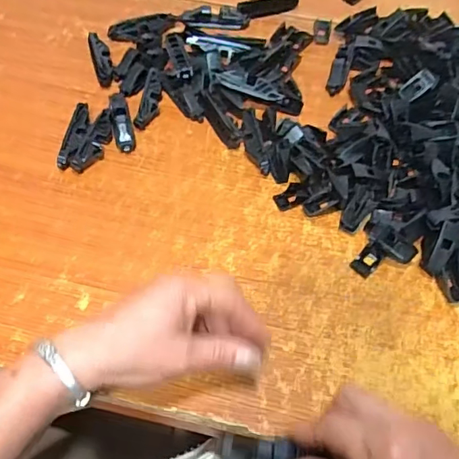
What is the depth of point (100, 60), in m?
0.524
